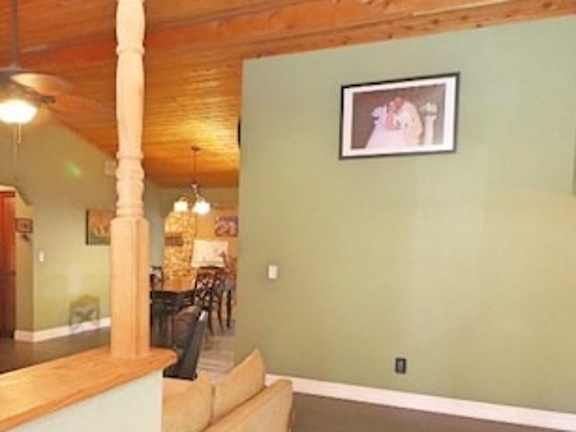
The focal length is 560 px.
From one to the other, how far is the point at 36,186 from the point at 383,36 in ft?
15.0

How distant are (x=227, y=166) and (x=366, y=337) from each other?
484 cm

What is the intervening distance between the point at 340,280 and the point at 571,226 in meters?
1.67

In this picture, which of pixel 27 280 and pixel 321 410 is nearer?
pixel 321 410

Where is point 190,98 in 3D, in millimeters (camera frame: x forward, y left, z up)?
(6353, 1104, 1283)

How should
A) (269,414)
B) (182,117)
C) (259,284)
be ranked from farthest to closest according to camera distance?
(182,117), (259,284), (269,414)

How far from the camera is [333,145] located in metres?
5.11

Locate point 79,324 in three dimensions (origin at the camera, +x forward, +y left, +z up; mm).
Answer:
(7785, 3047, -1567)

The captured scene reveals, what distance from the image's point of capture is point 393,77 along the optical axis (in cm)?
497

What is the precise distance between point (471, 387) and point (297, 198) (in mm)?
2086

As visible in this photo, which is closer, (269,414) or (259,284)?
(269,414)

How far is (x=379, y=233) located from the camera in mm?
4930

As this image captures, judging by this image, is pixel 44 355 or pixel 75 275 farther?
pixel 75 275

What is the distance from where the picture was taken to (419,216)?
15.9 ft

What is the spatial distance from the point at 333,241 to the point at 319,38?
1665mm

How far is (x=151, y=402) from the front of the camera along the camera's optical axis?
1.33 meters

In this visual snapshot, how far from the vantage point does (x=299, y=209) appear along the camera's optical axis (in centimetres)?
517

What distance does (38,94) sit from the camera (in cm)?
335

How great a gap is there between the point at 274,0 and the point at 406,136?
4.82ft

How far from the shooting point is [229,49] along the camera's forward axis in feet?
17.1

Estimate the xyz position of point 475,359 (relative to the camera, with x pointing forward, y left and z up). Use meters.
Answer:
(4.64, -1.41, -1.13)

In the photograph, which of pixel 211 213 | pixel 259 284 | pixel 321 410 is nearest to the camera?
pixel 321 410

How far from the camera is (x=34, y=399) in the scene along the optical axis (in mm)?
906
